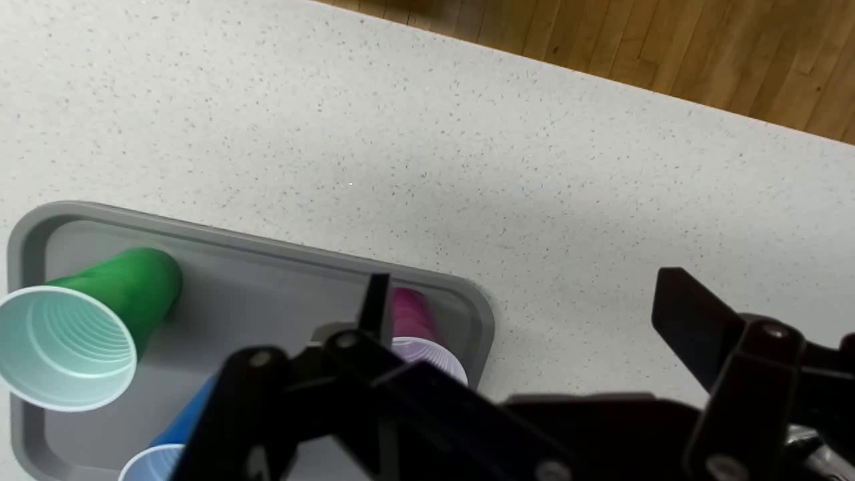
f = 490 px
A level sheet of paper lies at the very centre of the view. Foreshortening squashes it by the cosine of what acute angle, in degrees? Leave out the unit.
20

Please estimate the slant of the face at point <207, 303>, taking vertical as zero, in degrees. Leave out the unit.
89

